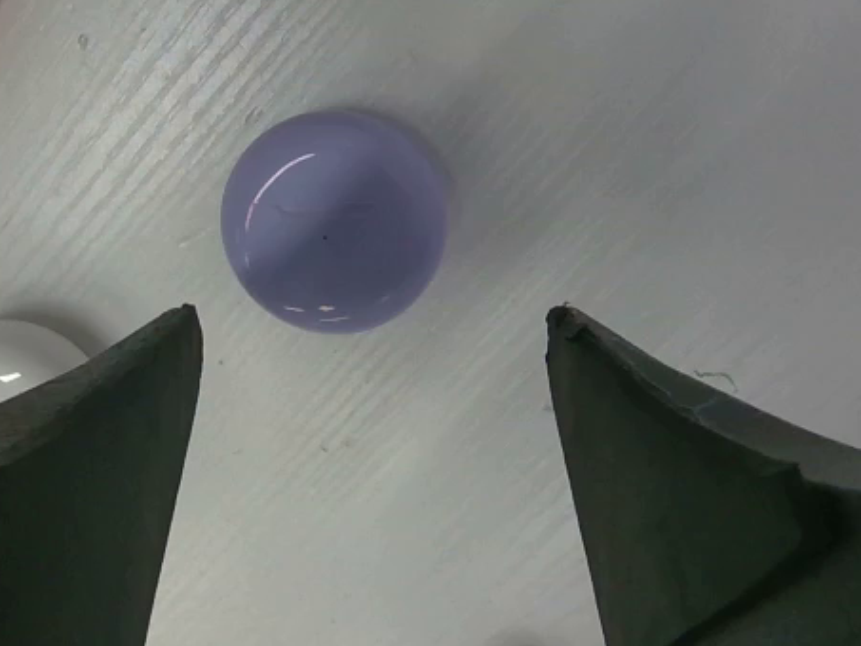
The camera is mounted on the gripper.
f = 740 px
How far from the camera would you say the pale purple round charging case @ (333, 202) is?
about 15.2 centimeters
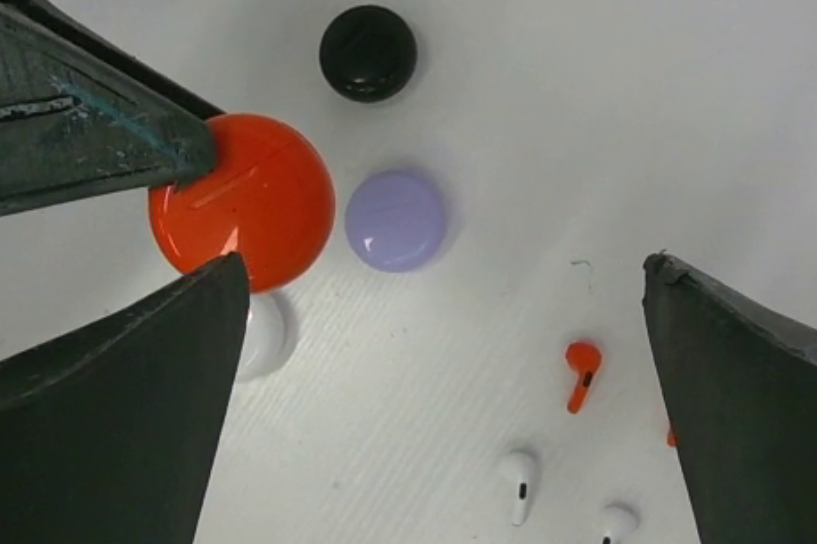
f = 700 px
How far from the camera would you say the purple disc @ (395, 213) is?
about 32.7 centimeters
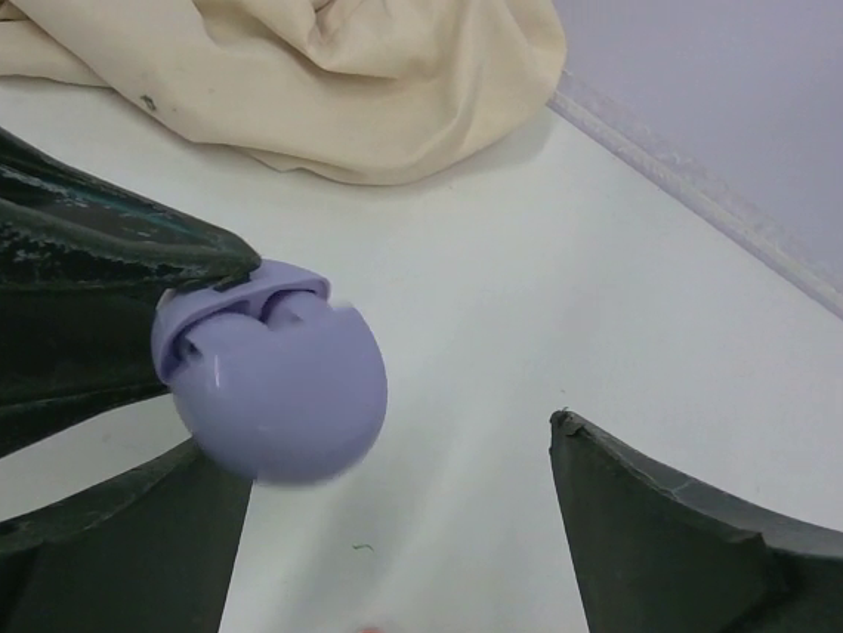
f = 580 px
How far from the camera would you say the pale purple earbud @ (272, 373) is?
about 10.6 centimeters
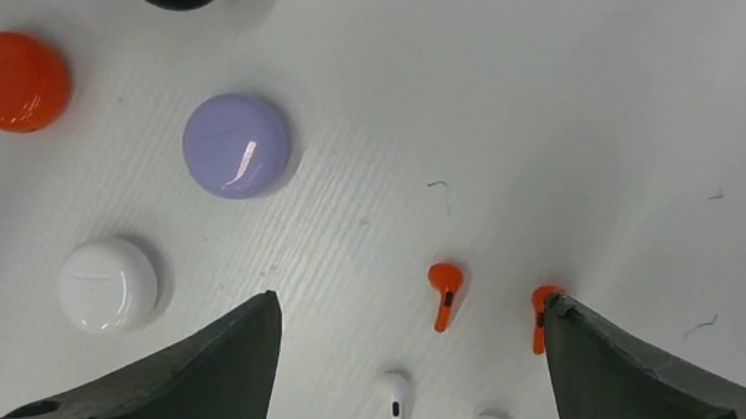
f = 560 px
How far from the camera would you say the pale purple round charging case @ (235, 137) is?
about 25.3 centimeters
